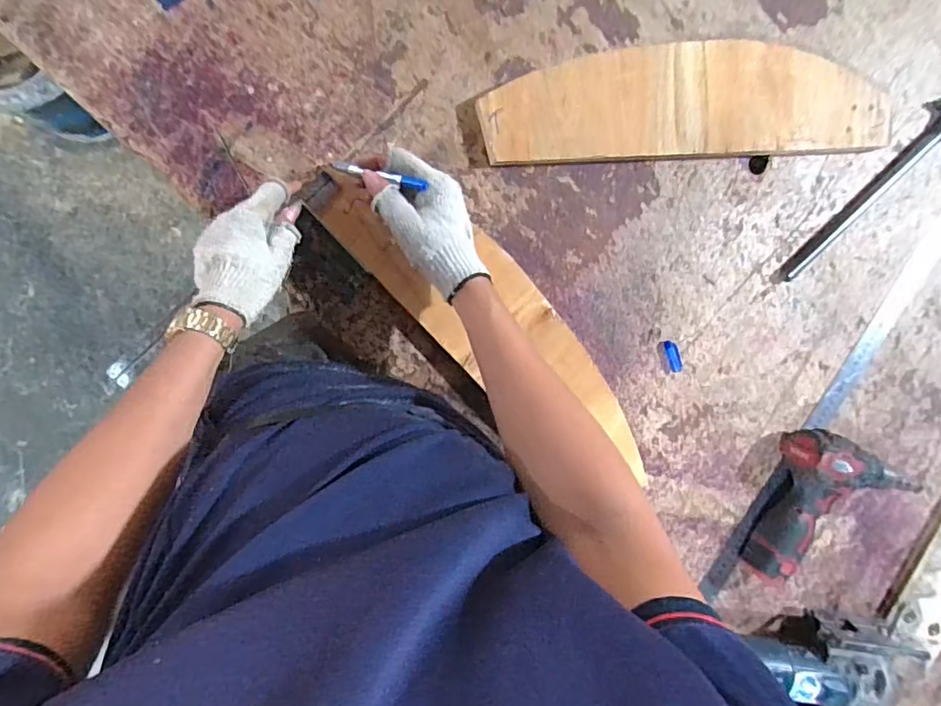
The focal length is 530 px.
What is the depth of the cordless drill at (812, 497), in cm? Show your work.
Edges: (739, 557), (883, 462)
Actual size: about 21.4 cm
Size in pixels = sqrt((883 - 739)^2 + (557 - 462)^2) = 173 px
Depth = focal length * actual size / size in pixels = 530 * 21.4 / 173 = 65.6 cm
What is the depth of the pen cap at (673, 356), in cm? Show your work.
Edges: (668, 340), (678, 373)
Actual size: about 4.2 cm
Size in pixels = sqrt((678 - 668)^2 + (373 - 340)^2) = 34 px
Depth = focal length * actual size / size in pixels = 530 * 4.2 / 34 = 65.5 cm
